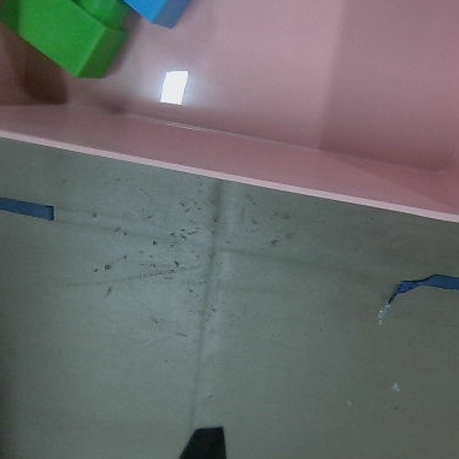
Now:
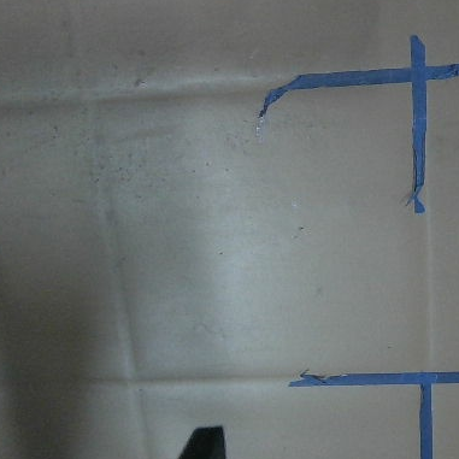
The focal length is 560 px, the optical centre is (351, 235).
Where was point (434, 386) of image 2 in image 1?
out of view
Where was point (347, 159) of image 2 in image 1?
out of view
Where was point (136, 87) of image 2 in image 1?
[271, 246]
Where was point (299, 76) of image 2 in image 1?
[435, 275]
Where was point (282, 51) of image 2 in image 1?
[426, 249]
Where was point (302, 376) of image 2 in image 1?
out of view
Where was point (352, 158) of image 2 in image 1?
out of view
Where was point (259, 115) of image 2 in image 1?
[386, 300]
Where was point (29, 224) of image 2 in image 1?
[122, 344]
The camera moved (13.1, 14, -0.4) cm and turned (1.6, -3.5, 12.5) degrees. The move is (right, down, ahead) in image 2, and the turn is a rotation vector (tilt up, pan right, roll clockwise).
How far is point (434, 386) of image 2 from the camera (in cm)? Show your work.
Match in image 1: out of view, so can't triangulate
Depth by eye ≈ 45.9 cm
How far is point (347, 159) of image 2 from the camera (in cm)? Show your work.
Match in image 1: out of view, so can't triangulate
Depth by eye ≈ 42.0 cm
